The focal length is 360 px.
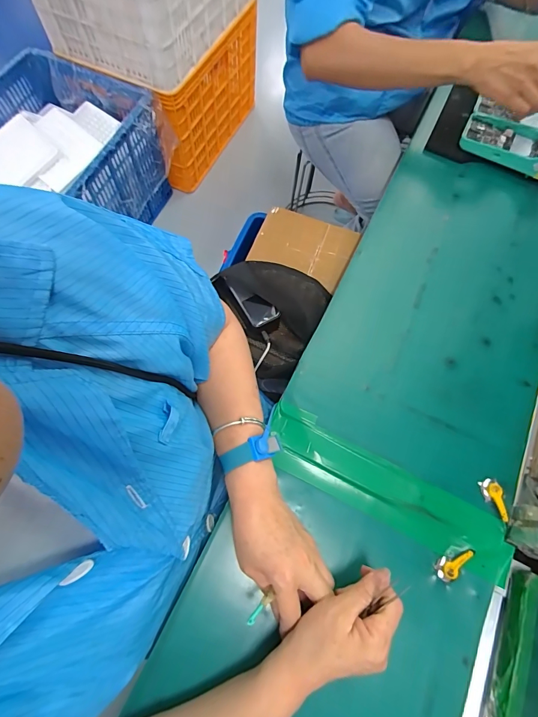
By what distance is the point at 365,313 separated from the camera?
0.510 meters

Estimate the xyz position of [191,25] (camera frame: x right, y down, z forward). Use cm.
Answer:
(-23.0, -98.5, 106.5)

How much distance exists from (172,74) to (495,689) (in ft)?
4.834

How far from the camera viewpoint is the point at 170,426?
27.6 cm

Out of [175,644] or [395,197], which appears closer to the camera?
[175,644]

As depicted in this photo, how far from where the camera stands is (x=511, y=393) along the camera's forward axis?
47.3 cm

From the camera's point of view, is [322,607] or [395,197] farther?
[395,197]

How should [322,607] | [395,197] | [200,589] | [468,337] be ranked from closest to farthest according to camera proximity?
[322,607]
[200,589]
[468,337]
[395,197]

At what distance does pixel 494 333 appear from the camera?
20.01 inches

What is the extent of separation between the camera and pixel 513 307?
524 millimetres

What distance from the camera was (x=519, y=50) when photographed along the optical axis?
50.6 centimetres

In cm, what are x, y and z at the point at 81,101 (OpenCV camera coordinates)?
(-63.5, -86.9, 121.9)

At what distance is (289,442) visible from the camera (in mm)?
445

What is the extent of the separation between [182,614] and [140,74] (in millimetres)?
1363

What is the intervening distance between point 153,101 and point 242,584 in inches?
50.04

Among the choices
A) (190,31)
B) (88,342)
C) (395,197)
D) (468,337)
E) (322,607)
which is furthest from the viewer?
(190,31)

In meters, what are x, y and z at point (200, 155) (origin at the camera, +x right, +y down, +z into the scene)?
(-0.268, -0.789, 1.401)

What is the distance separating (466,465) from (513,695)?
217 millimetres

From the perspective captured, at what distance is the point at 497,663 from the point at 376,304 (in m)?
0.424

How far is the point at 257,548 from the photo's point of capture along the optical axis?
35.5cm

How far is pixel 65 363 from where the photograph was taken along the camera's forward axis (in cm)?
21.2

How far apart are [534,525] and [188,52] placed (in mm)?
1421

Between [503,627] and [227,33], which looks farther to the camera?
[227,33]
